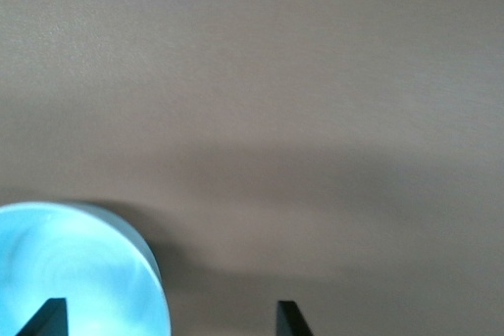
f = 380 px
Query: left or right of the gripper, the blue bowl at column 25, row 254?
Result: left
Query: How far is it, along the gripper's heading, from the fingertips to the blue bowl? No need to be exact.
Result: 0.05m
